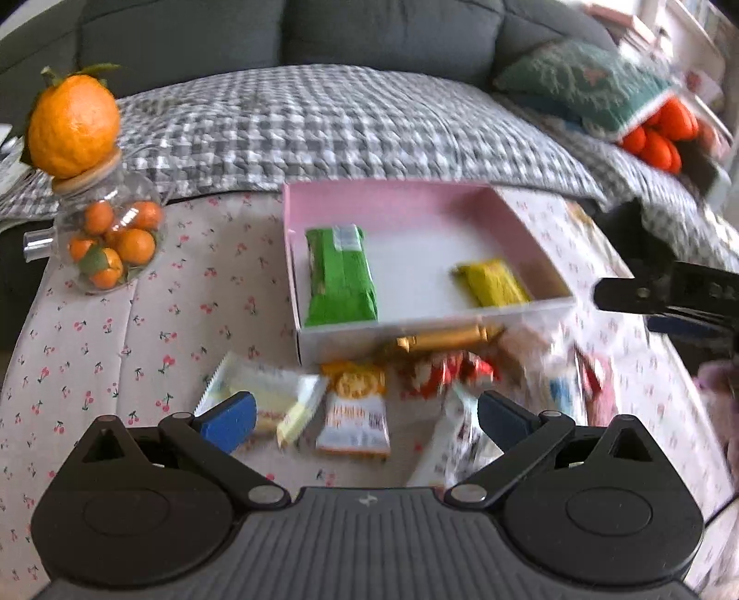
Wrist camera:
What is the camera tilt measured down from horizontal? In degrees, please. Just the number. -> 49
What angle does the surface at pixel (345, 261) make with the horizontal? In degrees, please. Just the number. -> 4
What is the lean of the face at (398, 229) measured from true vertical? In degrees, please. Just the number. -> 89
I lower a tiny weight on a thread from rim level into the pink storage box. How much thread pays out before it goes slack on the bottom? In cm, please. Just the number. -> 4.7
